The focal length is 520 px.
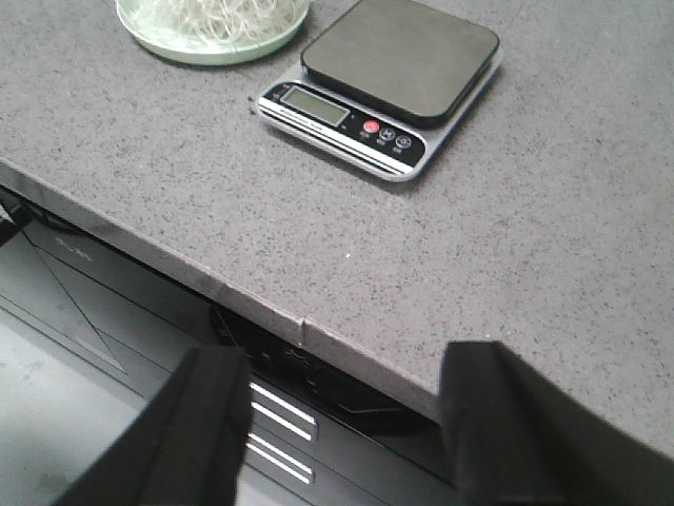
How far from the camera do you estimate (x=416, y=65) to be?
0.433m

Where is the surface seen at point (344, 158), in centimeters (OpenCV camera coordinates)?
(0.8, -6.2, 39.0)

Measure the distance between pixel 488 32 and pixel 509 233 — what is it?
198 mm

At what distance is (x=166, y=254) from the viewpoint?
1.184 feet

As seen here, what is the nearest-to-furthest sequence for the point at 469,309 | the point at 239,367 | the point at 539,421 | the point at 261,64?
the point at 539,421, the point at 239,367, the point at 469,309, the point at 261,64

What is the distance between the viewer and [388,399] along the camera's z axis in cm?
39.2

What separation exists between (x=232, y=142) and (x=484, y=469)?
0.371 metres

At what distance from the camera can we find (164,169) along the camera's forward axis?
401mm

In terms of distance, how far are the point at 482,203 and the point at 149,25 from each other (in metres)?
0.344

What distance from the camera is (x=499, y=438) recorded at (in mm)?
89

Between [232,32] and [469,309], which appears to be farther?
[232,32]

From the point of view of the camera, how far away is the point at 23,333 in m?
1.221

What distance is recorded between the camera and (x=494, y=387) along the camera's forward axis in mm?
102

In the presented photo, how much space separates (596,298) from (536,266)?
4.3cm

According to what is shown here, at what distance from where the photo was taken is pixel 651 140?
1.468 feet

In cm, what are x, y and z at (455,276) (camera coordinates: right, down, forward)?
(8.4, 2.5, 35.7)

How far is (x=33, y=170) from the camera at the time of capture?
39.4 centimetres

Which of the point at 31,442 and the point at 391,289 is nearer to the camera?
the point at 391,289

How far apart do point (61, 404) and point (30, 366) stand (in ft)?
0.415

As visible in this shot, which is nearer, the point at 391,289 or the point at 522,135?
the point at 391,289

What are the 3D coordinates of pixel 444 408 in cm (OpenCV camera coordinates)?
(2.4, 3.7, 11.4)

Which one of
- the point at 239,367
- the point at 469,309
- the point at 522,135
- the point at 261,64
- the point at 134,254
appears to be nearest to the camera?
the point at 239,367
